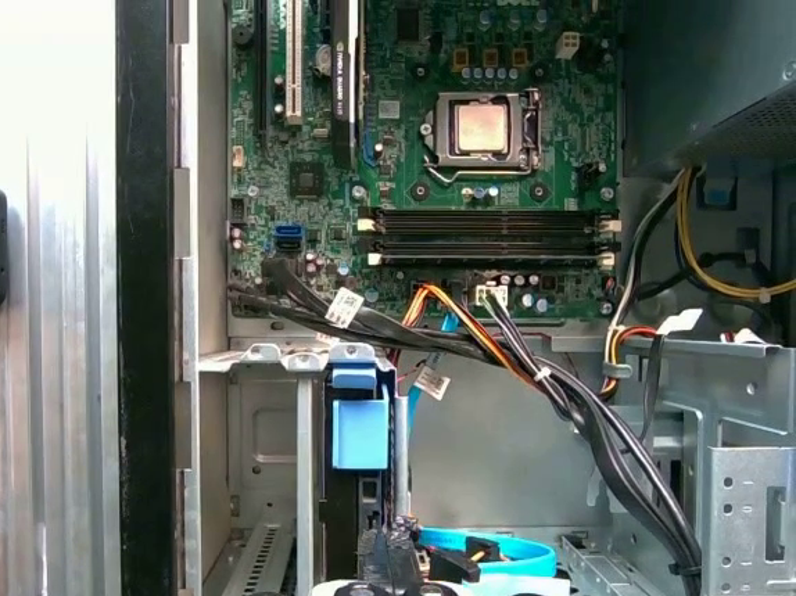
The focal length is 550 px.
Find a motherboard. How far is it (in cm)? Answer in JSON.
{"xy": [422, 142], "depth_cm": 34.2}
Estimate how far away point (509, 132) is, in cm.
33.8
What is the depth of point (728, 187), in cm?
35.4
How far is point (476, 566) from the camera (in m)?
0.166
